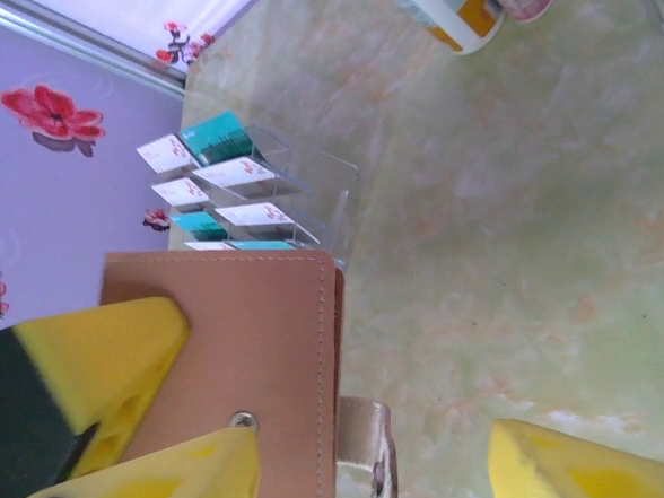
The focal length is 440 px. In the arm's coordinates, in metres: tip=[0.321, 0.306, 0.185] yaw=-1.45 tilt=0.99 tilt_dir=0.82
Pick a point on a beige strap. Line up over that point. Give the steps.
Beige strap: pixel (365, 443)
Where the gripper would land: (622, 406)
Offset right in the picture ≈ -0.030 m
Offset up in the picture ≈ -0.004 m
Picture right, in the arm's axes = (cos(yaw), sin(yaw)) = (cos(-1.45), sin(-1.45)) = (0.121, -0.993)
Picture up, in the arm's axes = (-sin(yaw), cos(yaw)) = (0.993, 0.121)
Move = offset right · picture right + offset up · picture up = -0.030 · (0.121, -0.993) + (-0.004) · (0.993, 0.121) = (-0.008, 0.029) m
Target = tip + move = (0.321, 0.306) + (-0.008, 0.029) = (0.313, 0.335) m
Length of the move = √((-0.008)² + 0.029²) = 0.030 m
Lined up to begin with (within 0.02 m)? 0.030 ≥ 0.02, so no
